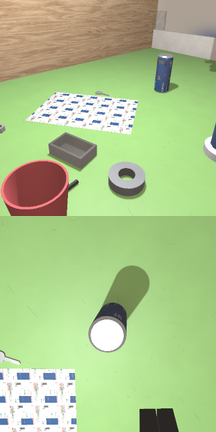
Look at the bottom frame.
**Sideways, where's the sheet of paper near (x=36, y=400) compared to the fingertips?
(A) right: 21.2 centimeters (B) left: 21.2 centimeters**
(B) left: 21.2 centimeters

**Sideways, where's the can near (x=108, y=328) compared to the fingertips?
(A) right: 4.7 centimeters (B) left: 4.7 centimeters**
(B) left: 4.7 centimeters

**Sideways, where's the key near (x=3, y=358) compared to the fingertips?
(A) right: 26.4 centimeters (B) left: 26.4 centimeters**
(B) left: 26.4 centimeters

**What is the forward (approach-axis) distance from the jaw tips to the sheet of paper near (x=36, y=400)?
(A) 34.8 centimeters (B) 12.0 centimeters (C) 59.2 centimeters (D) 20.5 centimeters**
(A) 34.8 centimeters

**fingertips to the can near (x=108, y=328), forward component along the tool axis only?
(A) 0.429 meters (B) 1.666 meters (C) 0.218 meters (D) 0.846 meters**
(C) 0.218 meters

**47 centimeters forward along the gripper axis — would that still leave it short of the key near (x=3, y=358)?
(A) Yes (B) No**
(B) No

